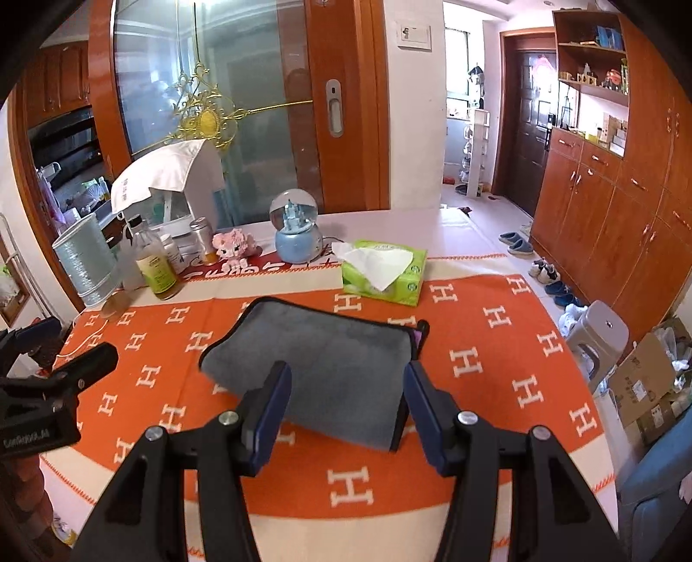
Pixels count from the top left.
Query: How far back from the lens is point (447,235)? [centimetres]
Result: around 60.9 centimetres
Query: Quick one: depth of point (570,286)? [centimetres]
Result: around 139.9 centimetres
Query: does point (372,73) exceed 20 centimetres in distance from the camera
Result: yes
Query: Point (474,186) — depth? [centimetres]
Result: around 258.9 centimetres
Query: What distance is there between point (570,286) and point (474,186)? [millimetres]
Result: around 1692 millimetres
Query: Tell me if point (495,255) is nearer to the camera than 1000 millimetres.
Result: yes
